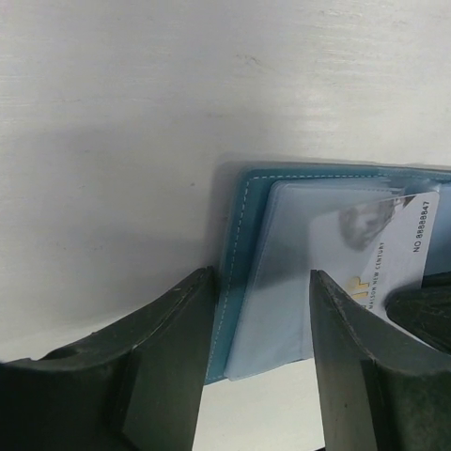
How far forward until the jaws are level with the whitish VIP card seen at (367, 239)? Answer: 0.015 m or so.
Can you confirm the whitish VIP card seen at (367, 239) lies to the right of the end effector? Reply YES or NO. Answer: YES.
